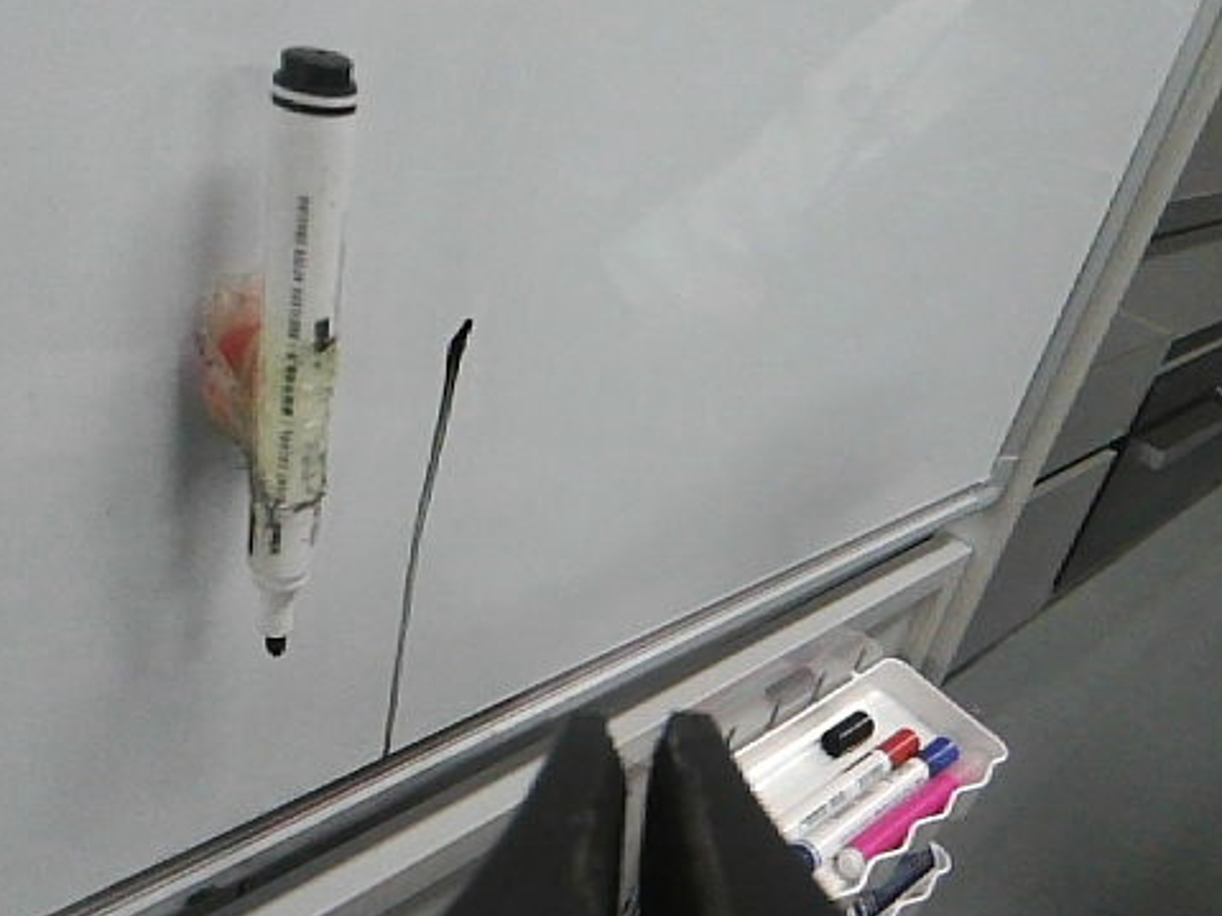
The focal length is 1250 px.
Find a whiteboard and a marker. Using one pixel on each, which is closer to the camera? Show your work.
Whiteboard: pixel (756, 164), depth ~ 37.5 cm
Marker: pixel (315, 90), depth ~ 23.4 cm
Comparison: 23.4 < 37.5
Closer: marker
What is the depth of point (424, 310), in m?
0.303
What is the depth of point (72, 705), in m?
0.284
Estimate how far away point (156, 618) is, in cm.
29.0
